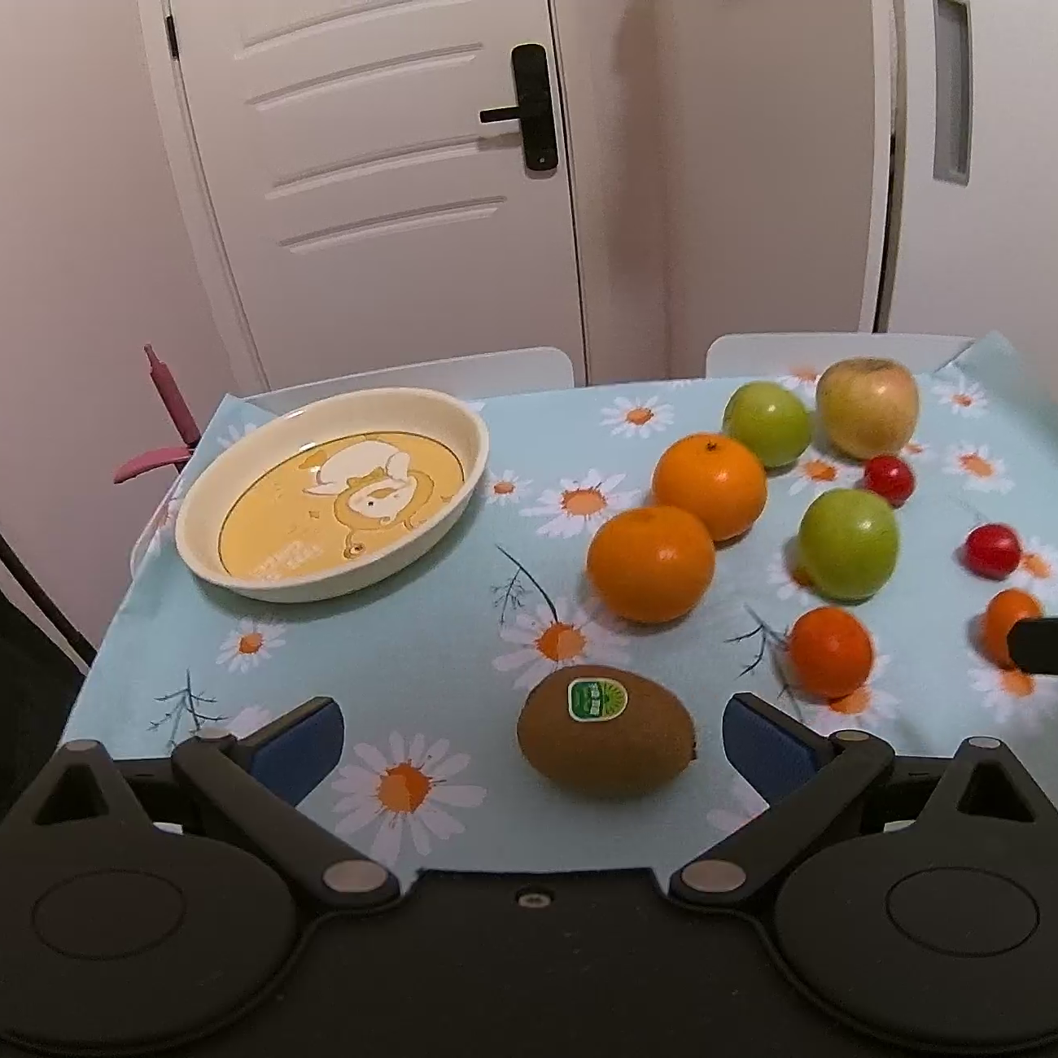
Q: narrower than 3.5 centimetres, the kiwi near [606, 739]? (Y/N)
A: N
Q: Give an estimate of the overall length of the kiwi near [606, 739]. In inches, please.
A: Estimated 2.7 inches.
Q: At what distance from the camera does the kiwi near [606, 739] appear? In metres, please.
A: Depth: 0.203 metres.
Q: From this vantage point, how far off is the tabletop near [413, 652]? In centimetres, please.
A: 28.5 centimetres from the camera.
